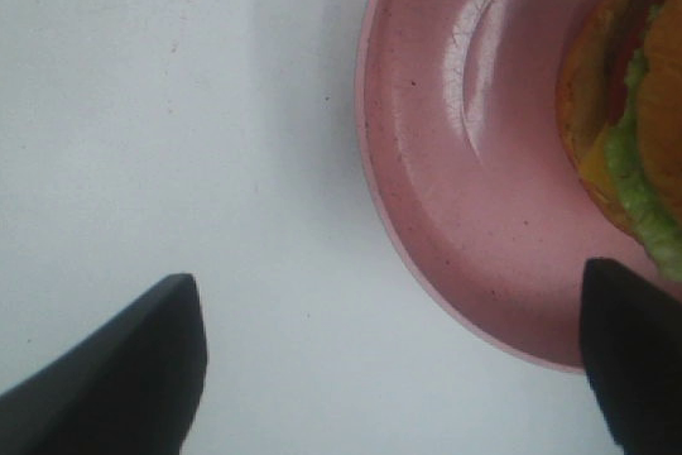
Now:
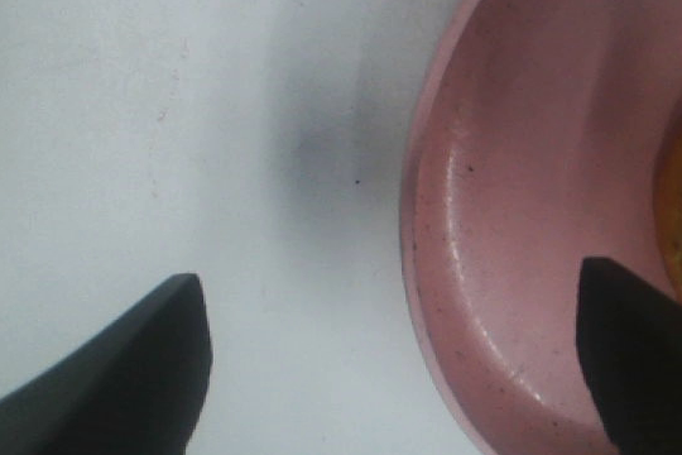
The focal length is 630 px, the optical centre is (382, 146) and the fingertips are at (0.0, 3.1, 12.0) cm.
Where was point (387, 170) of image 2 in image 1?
[349, 87]
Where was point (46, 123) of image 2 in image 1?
[86, 55]
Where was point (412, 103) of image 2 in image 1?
[359, 28]
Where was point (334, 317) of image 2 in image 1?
[314, 210]
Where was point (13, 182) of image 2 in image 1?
[61, 102]
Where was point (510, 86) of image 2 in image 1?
[438, 15]
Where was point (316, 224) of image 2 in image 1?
[296, 133]
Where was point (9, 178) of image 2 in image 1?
[59, 99]
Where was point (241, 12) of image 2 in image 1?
out of view
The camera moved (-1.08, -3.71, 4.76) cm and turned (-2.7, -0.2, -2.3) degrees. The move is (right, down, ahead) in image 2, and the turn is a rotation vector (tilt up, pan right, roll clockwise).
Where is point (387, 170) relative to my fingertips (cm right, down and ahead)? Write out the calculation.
Same point in image 1: (349, 87)
Lens distortion: small
With the camera's turn undone = (349, 87) rotated by (2.7, 0.2, 2.3) degrees = (354, 56)
Shift in y = 56 - 170 = -114 px
Pixels from centre = 56 - 146 = -90 px
Depth = (focal length * move down - pixels from centre * move ahead) / shift = (630 * (-3.71) - (-90) * 4.76) / (-114) = (-2337.3 - (-428.4)) / (-114) = -1908.9 / (-114) = 16.7 cm
Right of the camera = (x - centre x) * depth / focal length = (387 - 382) * 16.7 / 630 = 0.1 cm
Down from the camera = (y - centre y) * depth / focal length = (170 - 146) * 16.7 / 630 = 0.6 cm
Offset = (right, down, depth) - fingertips = (0.1, 0.6, 16.7) - (0.0, 3.1, 12.0) = (0.1, -2.5, 4.7) cm
Would closing now pinch that exact spot? no
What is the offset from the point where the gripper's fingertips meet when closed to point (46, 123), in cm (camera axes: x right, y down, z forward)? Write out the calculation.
Same point in image 1: (86, 55)
Lens distortion: small
With the camera's turn undone = (86, 55) rotated by (2.7, 0.2, 2.3) degrees = (91, 13)
Shift in y = 13 - 123 = -110 px
Pixels from centre = 13 - 146 = -133 px
Depth = (focal length * move down - pixels from centre * move ahead) / shift = (630 * (-3.71) - (-133) * 4.76) / (-110) = (-2337.3 - (-633.08)) / (-110) = -1704.22 / (-110) = 15.5 cm
Right of the camera = (x - centre x) * depth / focal length = (46 - 382) * 15.5 / 630 = -8.3 cm
Down from the camera = (y - centre y) * depth / focal length = (123 - 146) * 15.5 / 630 = -0.6 cm
Offset = (right, down, depth) - fingertips = (-8.3, -0.6, 15.5) - (0.0, 3.1, 12.0) = (-8.3, -3.7, 3.5) cm
Would closing now pinch that exact spot? no
